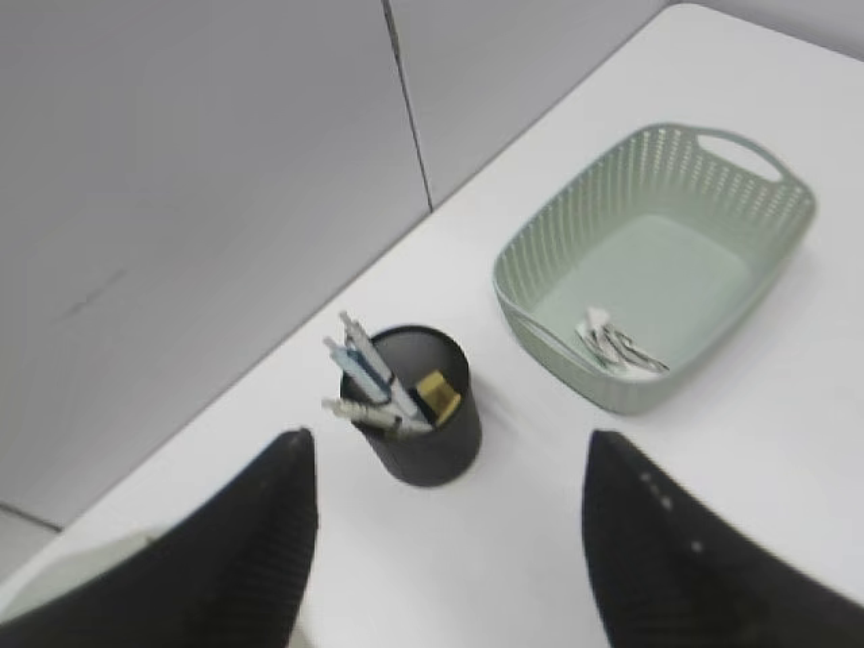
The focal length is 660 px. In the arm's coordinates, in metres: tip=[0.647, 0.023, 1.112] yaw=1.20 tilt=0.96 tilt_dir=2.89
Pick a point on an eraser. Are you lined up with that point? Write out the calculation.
Eraser: at (436, 392)
Where the gripper would land if it went straight down: below the image
Offset right in the image: about -0.047 m
Offset up in the image: about 0.144 m
Image right, in the arm's axes = (cos(yaw), sin(yaw)) = (cos(1.20), sin(1.20)) = (0.362, 0.932)
Image up, in the arm's axes = (-sin(yaw), cos(yaw)) = (-0.932, 0.362)
Move = offset right * image right + offset up * image up = -0.047 * (0.362, 0.932) + 0.144 * (-0.932, 0.362) = (-0.151, 0.008) m
Goal = tip + move = (0.647, 0.023) + (-0.151, 0.008) = (0.496, 0.031) m
Distance to move = sqrt((-0.151)^2 + 0.008^2) = 0.151 m
Lined up (within 0.02 m)? 0.151 >= 0.02, so no
